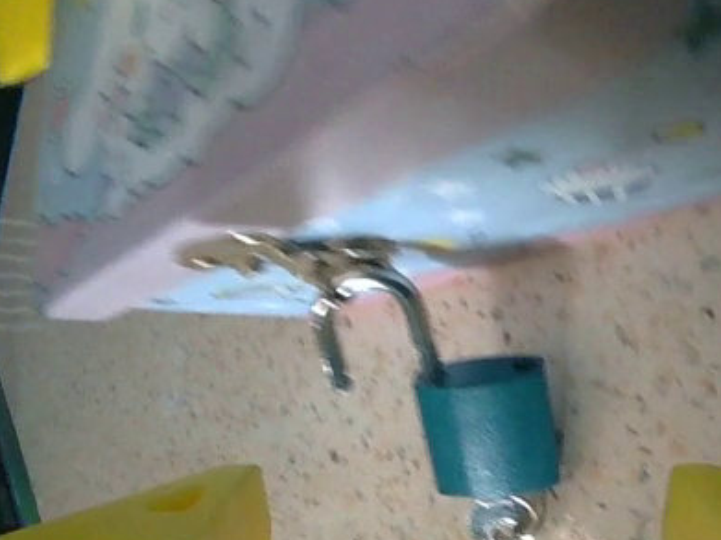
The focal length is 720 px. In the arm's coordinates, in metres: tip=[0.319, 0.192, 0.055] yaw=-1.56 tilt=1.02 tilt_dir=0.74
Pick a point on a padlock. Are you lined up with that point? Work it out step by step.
Padlock: pixel (489, 424)
Where the gripper would land if lowered vertically: (663, 473)
Offset right in the picture ~ -0.022 m
Offset up in the picture ~ 0.008 m
Picture right, in the arm's axes = (cos(yaw), sin(yaw)) = (cos(-1.56), sin(-1.56)) = (0.011, -1.000)
Picture up, in the arm's axes = (-sin(yaw), cos(yaw)) = (1.000, 0.011)
Move = offset right * picture right + offset up * picture up = -0.022 * (0.011, -1.000) + 0.008 * (1.000, 0.011) = (0.008, 0.022) m
Target = tip + move = (0.319, 0.192) + (0.008, 0.022) = (0.327, 0.214) m
Length of the move = sqrt(0.008**2 + 0.022**2) = 0.023 m
Lined up (within 0.02 m)? 0.023 >= 0.02, so no
